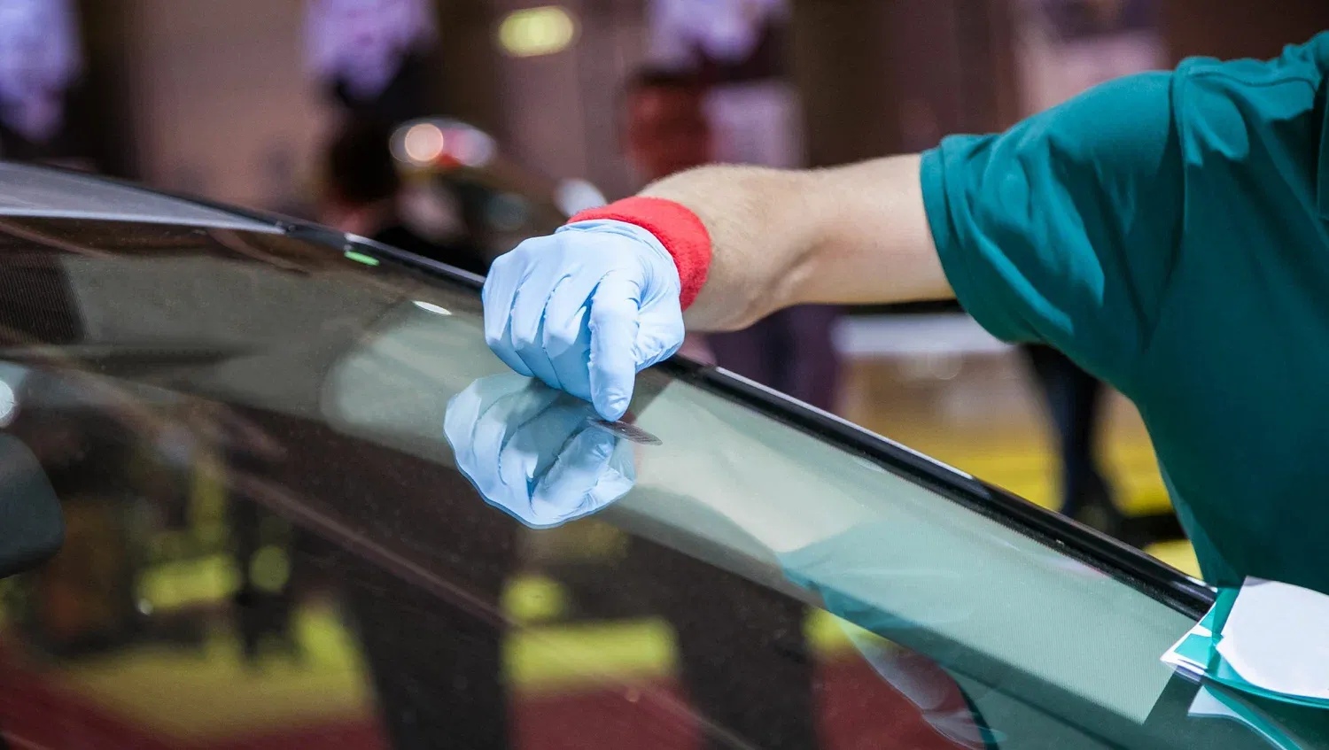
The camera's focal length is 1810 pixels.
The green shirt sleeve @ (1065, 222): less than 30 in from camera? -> No.
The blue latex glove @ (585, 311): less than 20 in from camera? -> No.
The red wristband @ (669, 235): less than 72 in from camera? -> Yes.
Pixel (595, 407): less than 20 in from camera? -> No.
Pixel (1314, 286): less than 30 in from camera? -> No.
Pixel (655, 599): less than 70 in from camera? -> Yes.
